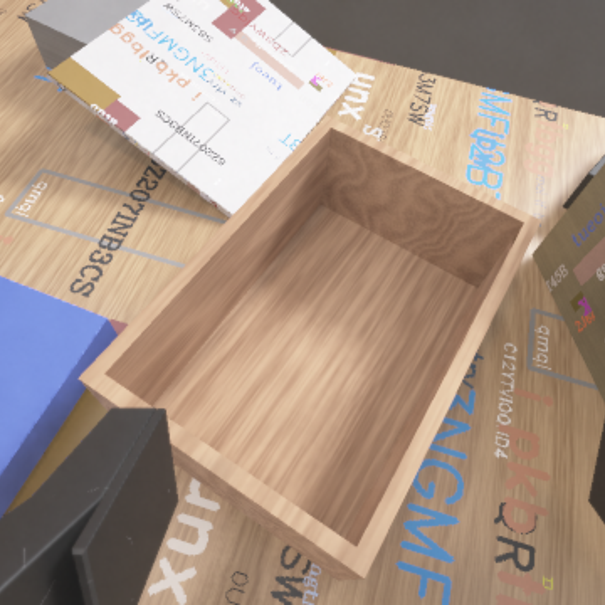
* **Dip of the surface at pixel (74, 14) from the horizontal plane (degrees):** 0 deg
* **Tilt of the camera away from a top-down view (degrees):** 30 deg
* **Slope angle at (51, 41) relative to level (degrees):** 90 deg
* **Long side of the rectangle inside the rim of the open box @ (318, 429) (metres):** 0.13 meters
